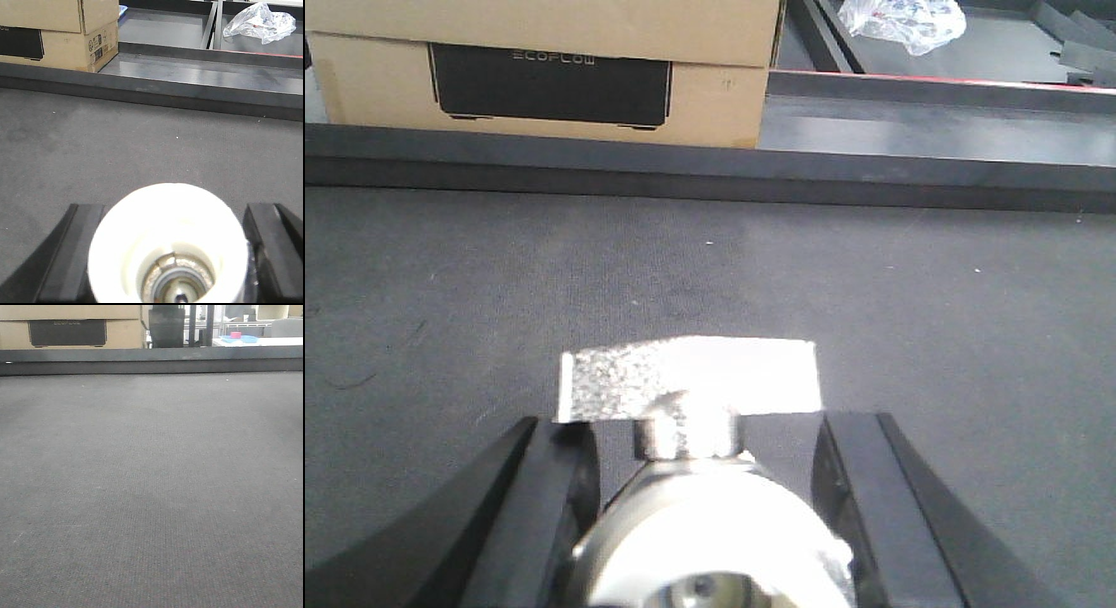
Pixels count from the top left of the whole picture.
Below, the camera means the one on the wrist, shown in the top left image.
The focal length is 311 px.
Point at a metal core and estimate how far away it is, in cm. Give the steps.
Location: (169, 264)
Endpoints: (144, 277), (212, 277)
Apparent size = 212 - 144 = 68 px
Real size ≈ 2.2 cm
Depth = focal length × real size / apparent size = 311 × 2.2 / 68 = 10.1 cm
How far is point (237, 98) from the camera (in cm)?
79.7
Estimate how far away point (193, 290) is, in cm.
9.9
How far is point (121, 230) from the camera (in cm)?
10.1
